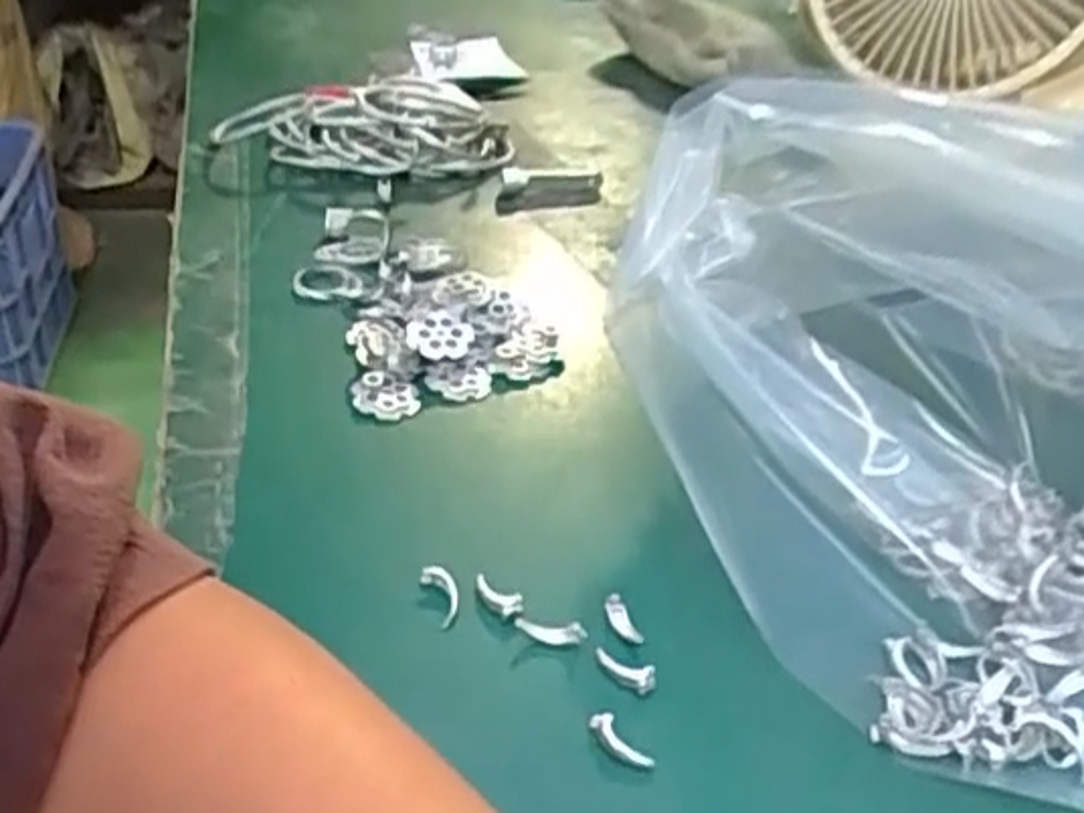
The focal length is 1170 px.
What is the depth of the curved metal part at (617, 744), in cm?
32.8
